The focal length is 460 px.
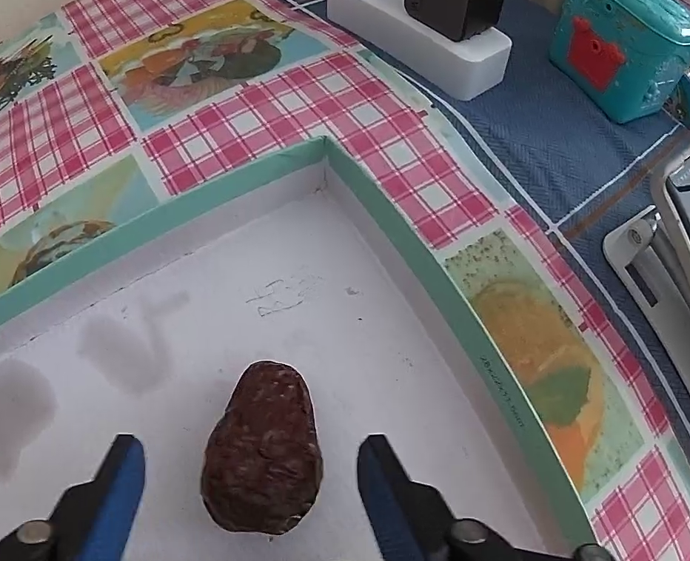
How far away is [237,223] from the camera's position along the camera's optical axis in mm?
183

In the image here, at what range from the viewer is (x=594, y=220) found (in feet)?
0.66

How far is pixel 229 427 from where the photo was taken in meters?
0.13

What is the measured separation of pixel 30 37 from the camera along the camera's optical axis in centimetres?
27.3

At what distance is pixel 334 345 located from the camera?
16.5 centimetres

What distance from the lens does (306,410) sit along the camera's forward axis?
136 millimetres

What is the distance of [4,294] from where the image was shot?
0.14 metres

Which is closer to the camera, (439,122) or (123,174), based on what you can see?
(123,174)

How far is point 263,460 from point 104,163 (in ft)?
0.54

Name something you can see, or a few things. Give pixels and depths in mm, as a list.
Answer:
- brown avocado (262, 459): 117 mm

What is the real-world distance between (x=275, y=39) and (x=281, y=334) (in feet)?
0.60

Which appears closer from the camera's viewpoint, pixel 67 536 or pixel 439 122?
pixel 67 536

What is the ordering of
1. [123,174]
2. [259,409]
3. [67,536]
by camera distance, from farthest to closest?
[123,174] → [259,409] → [67,536]

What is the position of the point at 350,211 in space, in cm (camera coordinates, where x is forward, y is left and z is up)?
(18.5, -0.3, 2.8)

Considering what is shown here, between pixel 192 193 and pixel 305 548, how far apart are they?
0.432 ft

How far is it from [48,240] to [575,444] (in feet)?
0.80

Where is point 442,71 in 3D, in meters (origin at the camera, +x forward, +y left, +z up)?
(0.228, -0.058, 0.114)

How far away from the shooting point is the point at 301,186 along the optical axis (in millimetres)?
187
